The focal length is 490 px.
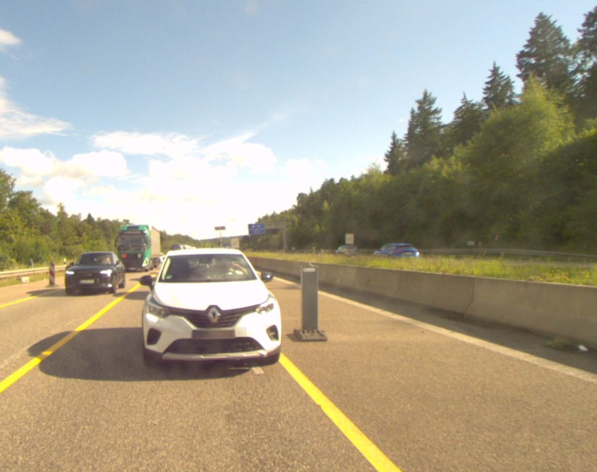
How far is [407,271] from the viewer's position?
14904 millimetres

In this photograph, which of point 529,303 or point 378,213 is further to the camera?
point 378,213

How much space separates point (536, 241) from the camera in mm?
43752

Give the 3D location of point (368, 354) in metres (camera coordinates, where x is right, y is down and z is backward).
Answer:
(0.93, 1.84, -7.90)

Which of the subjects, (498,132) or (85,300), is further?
(498,132)

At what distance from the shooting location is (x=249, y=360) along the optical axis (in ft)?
19.1

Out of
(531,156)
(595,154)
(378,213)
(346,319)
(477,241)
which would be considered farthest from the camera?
(378,213)

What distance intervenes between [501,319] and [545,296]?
1117 millimetres

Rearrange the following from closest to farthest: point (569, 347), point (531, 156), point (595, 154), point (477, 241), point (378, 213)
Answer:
point (569, 347)
point (595, 154)
point (531, 156)
point (477, 241)
point (378, 213)

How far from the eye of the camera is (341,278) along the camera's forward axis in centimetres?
1952

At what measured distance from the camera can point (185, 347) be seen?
17.7 ft

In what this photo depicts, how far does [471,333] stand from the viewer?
32.1 feet

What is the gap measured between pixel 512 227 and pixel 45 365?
47261mm

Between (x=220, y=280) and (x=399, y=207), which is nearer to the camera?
(x=220, y=280)

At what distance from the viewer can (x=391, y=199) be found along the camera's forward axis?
232ft

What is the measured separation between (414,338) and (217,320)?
4.68 meters

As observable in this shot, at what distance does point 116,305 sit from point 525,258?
32318mm

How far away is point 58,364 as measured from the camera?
6.62 metres

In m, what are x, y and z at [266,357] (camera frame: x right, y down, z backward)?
(-0.47, 1.50, -6.03)

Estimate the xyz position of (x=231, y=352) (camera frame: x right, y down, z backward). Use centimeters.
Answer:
(-86, 139, -574)

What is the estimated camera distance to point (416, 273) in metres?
14.0

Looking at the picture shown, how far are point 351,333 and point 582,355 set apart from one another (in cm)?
342

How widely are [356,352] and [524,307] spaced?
3.29 metres
